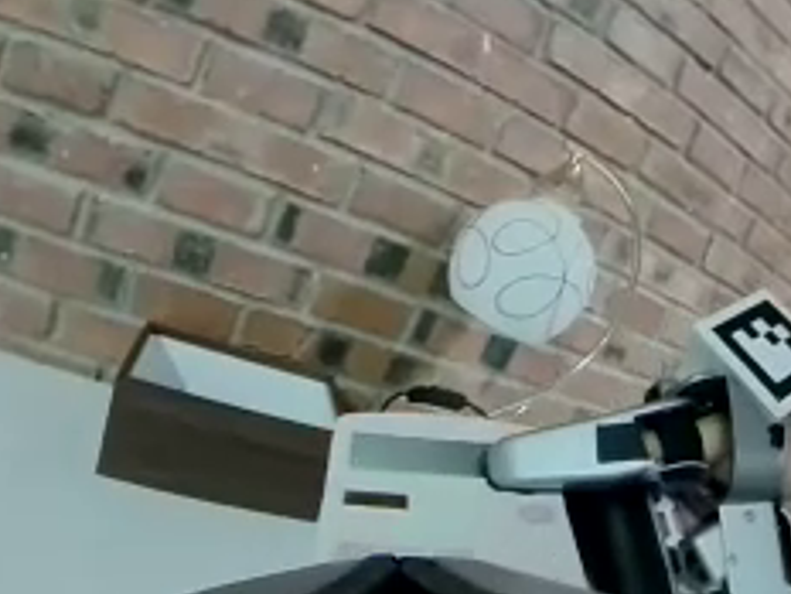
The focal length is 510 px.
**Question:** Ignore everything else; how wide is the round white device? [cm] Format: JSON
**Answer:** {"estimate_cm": 12.3}

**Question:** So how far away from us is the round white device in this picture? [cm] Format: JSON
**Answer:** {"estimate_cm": 40.9}

